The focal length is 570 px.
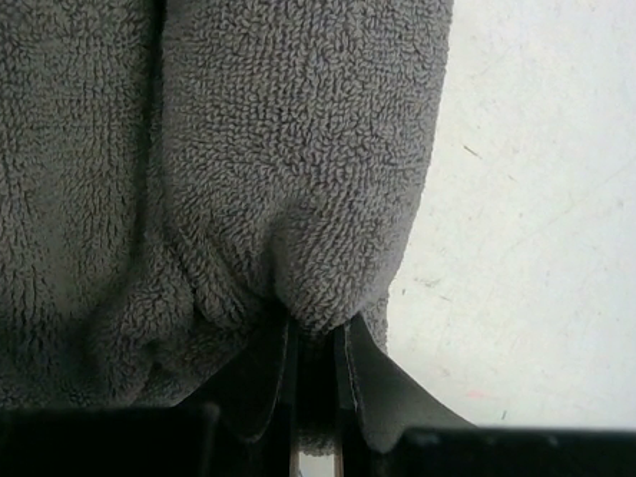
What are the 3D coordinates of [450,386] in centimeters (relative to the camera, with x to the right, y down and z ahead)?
(6.1, 6.7, 25.6)

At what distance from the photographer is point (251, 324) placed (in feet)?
0.42

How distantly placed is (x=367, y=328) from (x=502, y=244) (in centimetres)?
16.4

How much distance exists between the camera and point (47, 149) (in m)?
0.12

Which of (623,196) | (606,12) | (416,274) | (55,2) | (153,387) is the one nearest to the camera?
(55,2)

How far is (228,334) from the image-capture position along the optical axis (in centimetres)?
13.1

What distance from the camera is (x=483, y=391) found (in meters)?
0.27

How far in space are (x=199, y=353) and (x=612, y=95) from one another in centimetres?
27.7

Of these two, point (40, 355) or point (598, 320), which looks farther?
point (598, 320)

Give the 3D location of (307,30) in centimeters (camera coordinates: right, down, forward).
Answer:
(-0.2, -4.1, 11.3)

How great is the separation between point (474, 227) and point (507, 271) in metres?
0.04

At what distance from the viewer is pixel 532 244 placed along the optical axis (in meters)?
0.28

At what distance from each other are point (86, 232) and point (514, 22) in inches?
7.93

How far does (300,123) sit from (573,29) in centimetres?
21.6

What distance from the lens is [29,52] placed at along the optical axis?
10.8cm

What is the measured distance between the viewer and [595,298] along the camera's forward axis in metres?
0.33

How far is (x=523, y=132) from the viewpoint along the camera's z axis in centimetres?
25.9

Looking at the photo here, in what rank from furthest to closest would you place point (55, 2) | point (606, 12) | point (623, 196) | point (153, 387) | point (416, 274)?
point (623, 196) → point (606, 12) → point (416, 274) → point (153, 387) → point (55, 2)

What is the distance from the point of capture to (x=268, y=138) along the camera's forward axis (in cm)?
11.7

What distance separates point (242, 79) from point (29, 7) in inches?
1.63

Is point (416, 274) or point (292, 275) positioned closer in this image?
point (292, 275)

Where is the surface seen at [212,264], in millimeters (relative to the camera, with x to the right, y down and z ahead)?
(-23, 6, 125)

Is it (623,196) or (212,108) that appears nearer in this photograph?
(212,108)
